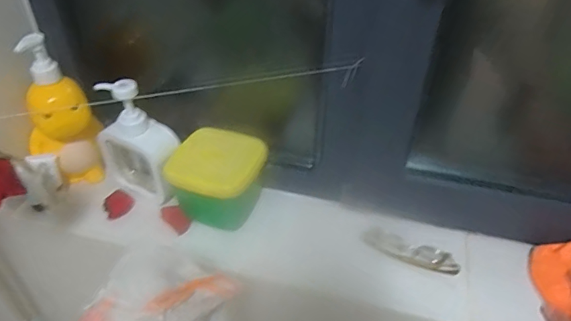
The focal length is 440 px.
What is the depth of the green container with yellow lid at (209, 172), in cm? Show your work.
Endpoints: (162, 168), (260, 192)
Physical size: about 13.6 cm
Size in the image = sqrt((260 - 162)^2 + (192 - 168)^2) = 101 px
Distance = focal length * physical size / size in the image = 440 * 13.6 / 101 = 59.2 cm
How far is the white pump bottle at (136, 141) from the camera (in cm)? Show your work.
Endpoints: (93, 88), (171, 190)
Physical size: about 17.6 cm
Size in the image = sqrt((171 - 93)^2 + (190 - 88)^2) = 128 px
Distance = focal length * physical size / size in the image = 440 * 17.6 / 128 = 60.5 cm
